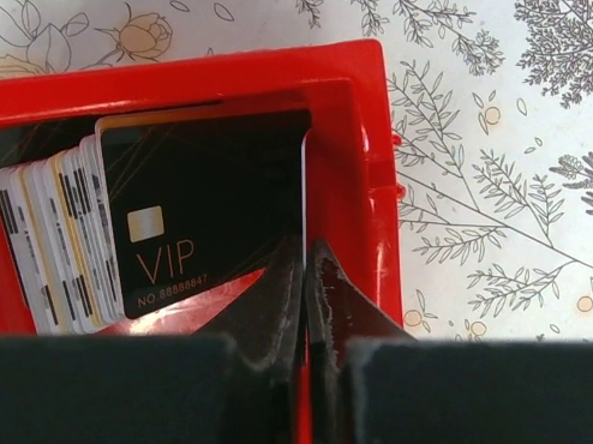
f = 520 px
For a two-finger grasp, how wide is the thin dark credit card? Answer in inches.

roughly 2.3in

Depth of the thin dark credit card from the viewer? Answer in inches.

roughly 5.8in

